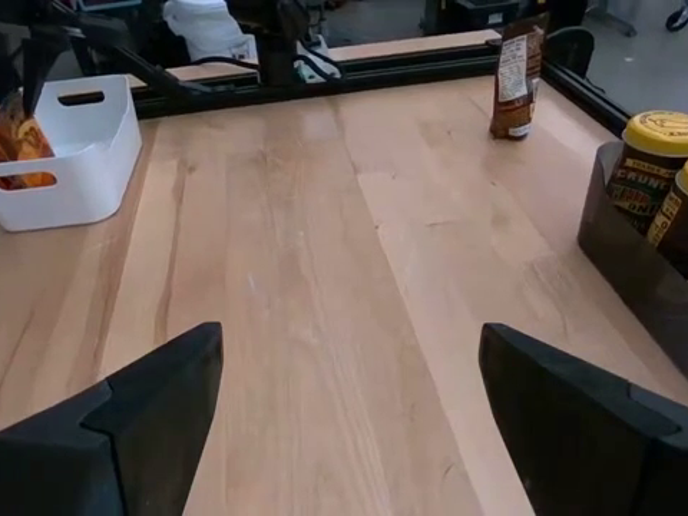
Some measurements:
How far apart sideways are the gripper tips and the yellow-lidded jar at <667, 135>, and in what direction? Give it in cm.
22.8 cm right.

Give the vertical distance between the gripper's pointing direction and the yellow-lidded jar at <667, 135> in the hand-mounted camera view. Give it in cm.
2.5 cm up.

What forward advance puts the fingertips level with the yellow-lidded jar at <667, 135>? Give it in cm.
22.1 cm.

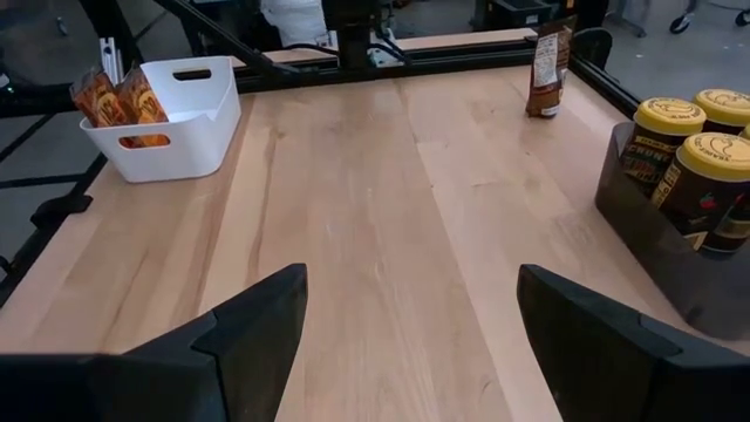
How far apart sideways are the gripper tips and the yellow-lidded jar at <670, 118>, and in what direction? Give it in cm.
22.9 cm right.

Give the vertical distance between the gripper's pointing direction and the yellow-lidded jar at <670, 118> in the hand-mounted camera view. Give it in cm.
1.9 cm up.

What forward advance puts the fingertips level with the yellow-lidded jar at <670, 118>? Give it in cm.
22.0 cm.

